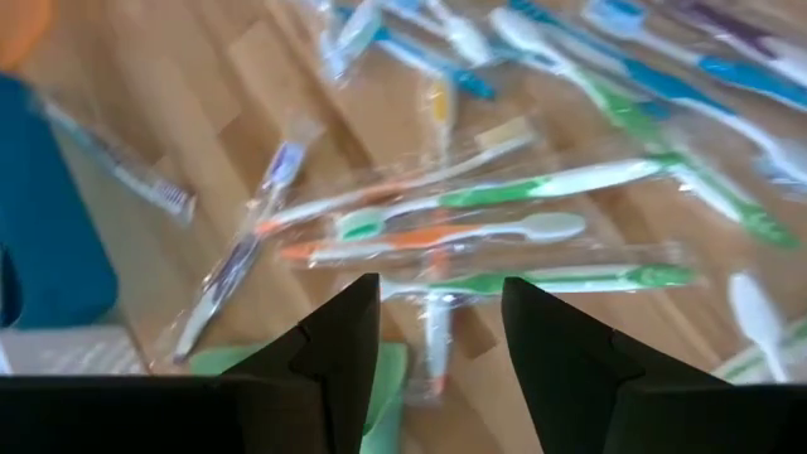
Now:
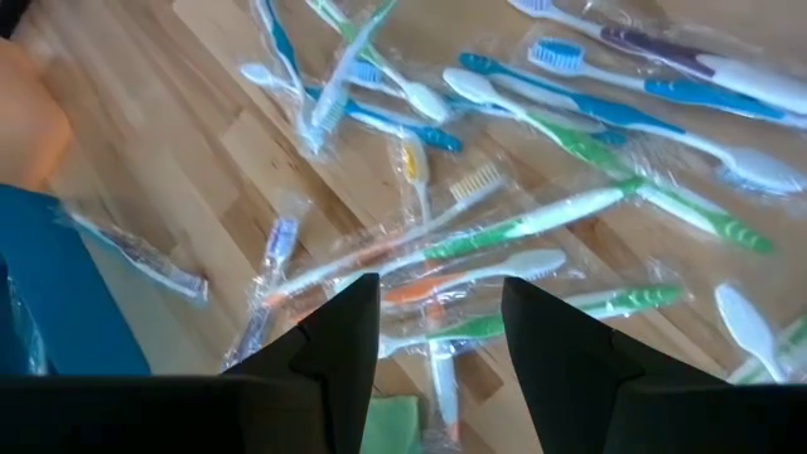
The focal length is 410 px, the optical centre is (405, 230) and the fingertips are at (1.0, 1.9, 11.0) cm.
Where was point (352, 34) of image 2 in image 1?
out of view
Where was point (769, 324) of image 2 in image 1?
[778, 316]
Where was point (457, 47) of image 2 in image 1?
out of view
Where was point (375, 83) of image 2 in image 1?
[412, 12]
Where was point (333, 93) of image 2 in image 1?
[365, 16]
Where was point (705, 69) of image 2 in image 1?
[767, 53]
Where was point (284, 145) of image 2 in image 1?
[299, 64]
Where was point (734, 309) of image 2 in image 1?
[746, 299]
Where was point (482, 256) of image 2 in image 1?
[497, 212]
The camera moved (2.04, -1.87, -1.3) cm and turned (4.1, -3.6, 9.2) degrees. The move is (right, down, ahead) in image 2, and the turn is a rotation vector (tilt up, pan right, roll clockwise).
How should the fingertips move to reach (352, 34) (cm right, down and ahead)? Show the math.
Same point in image 1: out of view, so can't triangulate
Depth by eye ≈ 28.1 cm
Right of the camera ≈ -3.7 cm
Down from the camera ≈ -13.6 cm
Offset = (right, down, depth) - fingertips = (-3.7, -13.6, 28.1) - (1.0, 1.9, 11.0) = (-4.7, -15.5, 17.1) cm
If I closed now, would that point be between the fingertips? no
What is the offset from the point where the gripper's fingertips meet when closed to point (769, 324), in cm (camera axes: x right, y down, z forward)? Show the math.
Same point in image 1: (778, 316)
Lens distortion: small
With the camera's turn undone = (778, 316) rotated by (-4.1, 3.6, -9.2) degrees = (846, 285)
Disparity in x = 846 - 769 = 77 px
Pixels from centre = 846 - 405 = 441 px
Depth = (focal length * move right - pixels from centre * move ahead) / disparity = (410 * 2.04 - 441 * (-1.3)) / 77 = (836.4 - (-573.3)) / 77 = 1409.7 / 77 = 18.3 cm
Right of the camera ≈ 16.5 cm
Down from the camera ≈ 4.2 cm
Offset = (right, down, depth) - fingertips = (16.5, 4.2, 18.3) - (1.0, 1.9, 11.0) = (15.5, 2.3, 7.3) cm
If I closed now, would that point be between the fingertips? no
